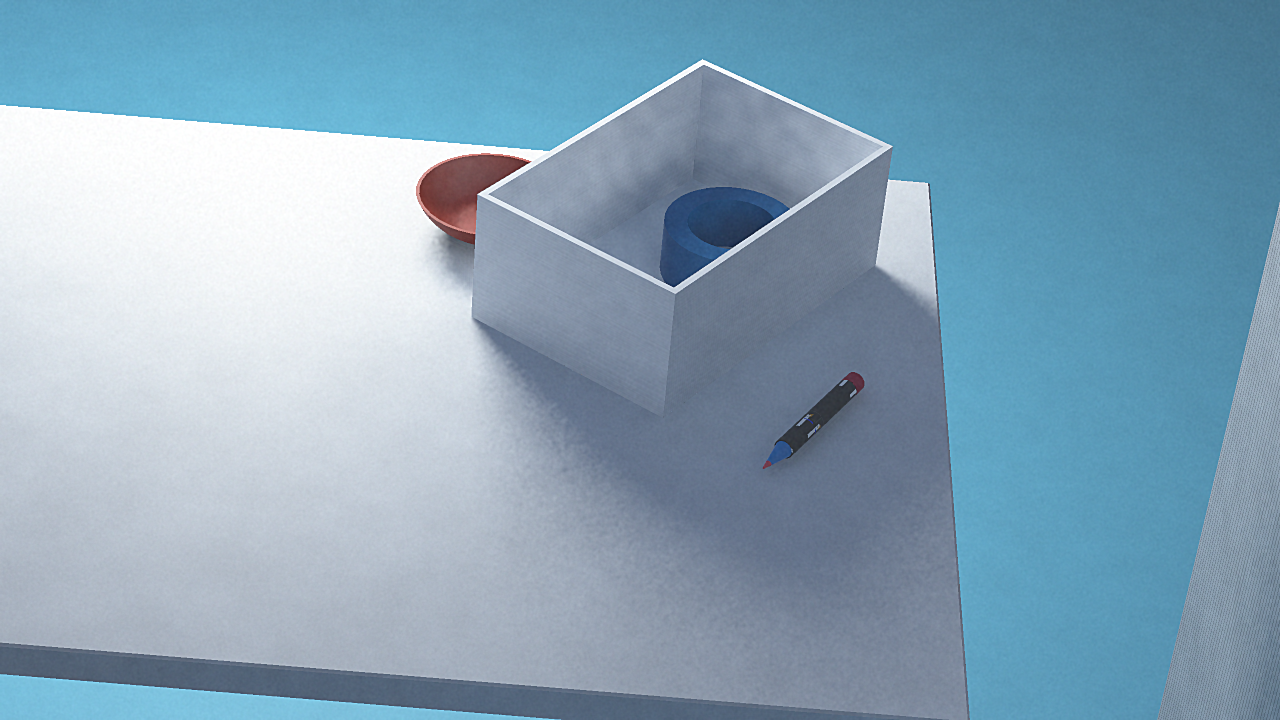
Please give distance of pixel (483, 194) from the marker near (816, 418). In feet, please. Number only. 1.1
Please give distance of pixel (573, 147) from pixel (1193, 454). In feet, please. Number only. 4.1
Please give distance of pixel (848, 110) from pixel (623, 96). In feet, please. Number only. 1.0
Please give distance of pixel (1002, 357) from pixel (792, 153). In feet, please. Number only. 3.6
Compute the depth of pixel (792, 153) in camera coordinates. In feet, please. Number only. 8.5
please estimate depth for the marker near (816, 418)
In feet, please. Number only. 7.8
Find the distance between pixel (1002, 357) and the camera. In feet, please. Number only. 11.9
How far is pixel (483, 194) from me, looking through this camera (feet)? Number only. 8.0
